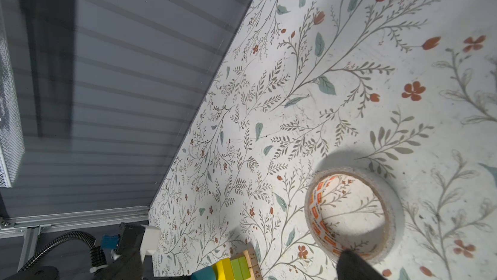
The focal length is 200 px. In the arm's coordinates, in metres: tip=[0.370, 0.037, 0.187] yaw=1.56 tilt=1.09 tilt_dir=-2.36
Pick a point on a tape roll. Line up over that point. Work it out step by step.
Tape roll: pixel (352, 204)
Where the gripper would land: (380, 222)
Gap right in the picture ≈ -0.024 m
Gap up in the picture ≈ 0.015 m
Picture right, in the arm's axes = (cos(yaw), sin(yaw)) = (cos(1.56), sin(1.56)) = (0.011, 1.000)
Picture up, in the arm's axes = (-sin(yaw), cos(yaw)) = (-1.000, 0.011)
Move = gap right × picture right + gap up × picture up = -0.024 × (0.011, 1.000) + 0.015 × (-1.000, 0.011) = (-0.015, -0.024) m
Goal = tip + move = (0.370, 0.037) + (-0.015, -0.024) = (0.355, 0.013) m
Distance to move = √((-0.015)² + (-0.024)²) = 0.028 m
Lined up already (within 0.02 m)? 0.028 ≥ 0.02, so no
